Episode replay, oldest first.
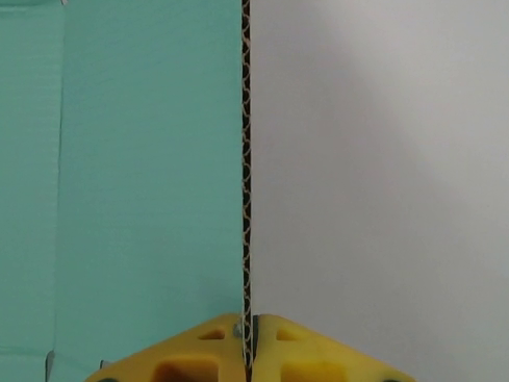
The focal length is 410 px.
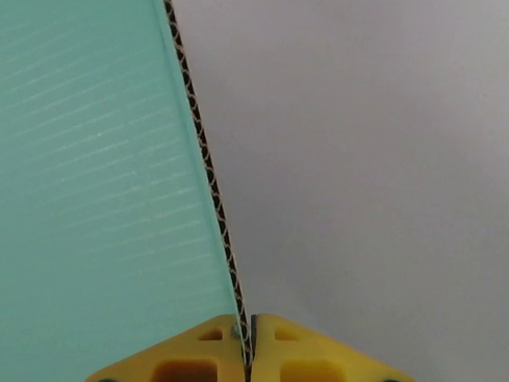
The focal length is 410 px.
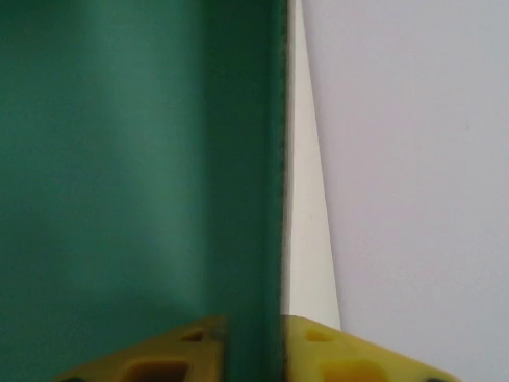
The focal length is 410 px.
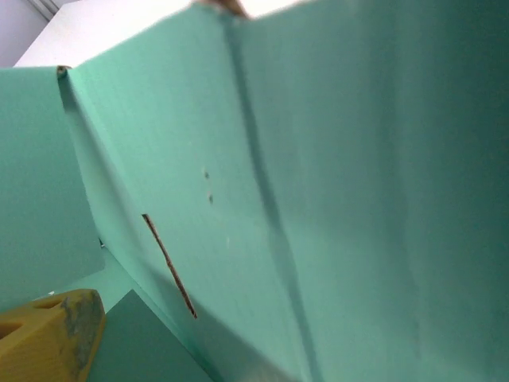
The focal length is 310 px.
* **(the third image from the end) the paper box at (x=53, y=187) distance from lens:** 0.14 meters
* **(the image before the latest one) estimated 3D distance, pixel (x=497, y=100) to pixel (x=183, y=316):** 0.46 meters
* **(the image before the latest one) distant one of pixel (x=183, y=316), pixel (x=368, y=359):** pixel (x=183, y=316)
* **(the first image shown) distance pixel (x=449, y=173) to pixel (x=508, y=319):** 0.09 meters
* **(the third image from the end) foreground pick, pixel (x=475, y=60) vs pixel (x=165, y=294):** pixel (x=165, y=294)
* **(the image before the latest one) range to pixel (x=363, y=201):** 0.54 meters
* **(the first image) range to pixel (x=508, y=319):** 0.22 meters
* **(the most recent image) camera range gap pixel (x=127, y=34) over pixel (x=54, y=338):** 0.41 meters
